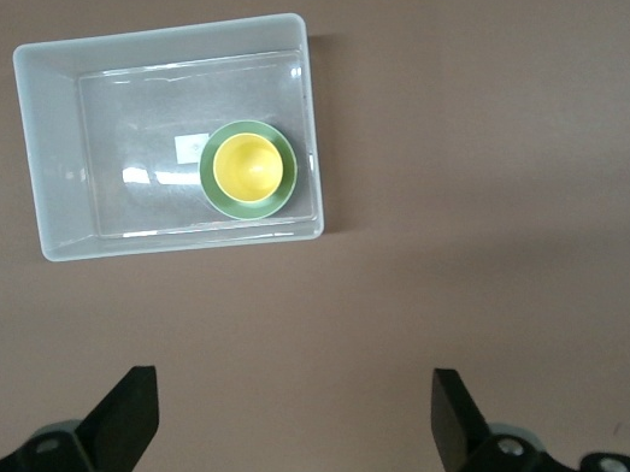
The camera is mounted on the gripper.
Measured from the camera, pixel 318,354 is 632 mm away.
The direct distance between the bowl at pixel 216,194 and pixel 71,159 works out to 194 mm.
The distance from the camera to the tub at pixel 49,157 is 555 mm.
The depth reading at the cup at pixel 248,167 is 572 mm.
